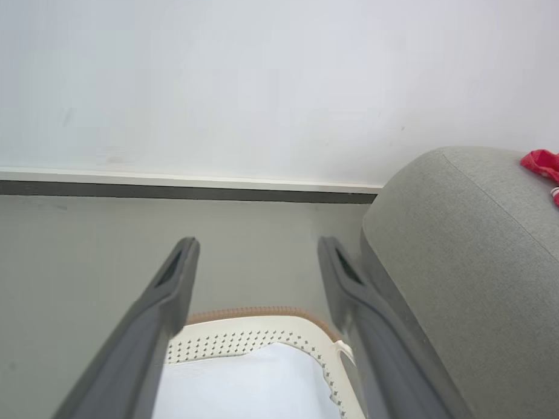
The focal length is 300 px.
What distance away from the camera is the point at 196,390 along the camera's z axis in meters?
0.39

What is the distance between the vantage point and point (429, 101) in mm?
769

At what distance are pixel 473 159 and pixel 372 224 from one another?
0.21 meters

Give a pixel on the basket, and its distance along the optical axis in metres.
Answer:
(256,336), 0.439 metres

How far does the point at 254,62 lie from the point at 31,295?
58.7cm

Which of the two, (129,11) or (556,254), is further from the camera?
(129,11)

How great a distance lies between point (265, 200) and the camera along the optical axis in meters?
0.83

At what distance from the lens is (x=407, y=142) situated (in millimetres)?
844

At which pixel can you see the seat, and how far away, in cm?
(469,264), 45.7 cm

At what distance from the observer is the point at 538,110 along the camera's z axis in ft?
2.95

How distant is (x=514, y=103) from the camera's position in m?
0.85

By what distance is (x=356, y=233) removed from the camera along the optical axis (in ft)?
2.78

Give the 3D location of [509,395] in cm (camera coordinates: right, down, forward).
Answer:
(30.7, 24.8, 39.5)

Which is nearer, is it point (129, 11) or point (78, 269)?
point (129, 11)

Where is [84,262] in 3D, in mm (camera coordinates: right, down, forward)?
(-378, 103, 534)

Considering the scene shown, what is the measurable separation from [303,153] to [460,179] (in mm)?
361

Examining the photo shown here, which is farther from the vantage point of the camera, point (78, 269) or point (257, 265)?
point (257, 265)

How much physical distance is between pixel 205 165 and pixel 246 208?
0.16 metres

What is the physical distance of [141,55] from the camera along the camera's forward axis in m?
0.51
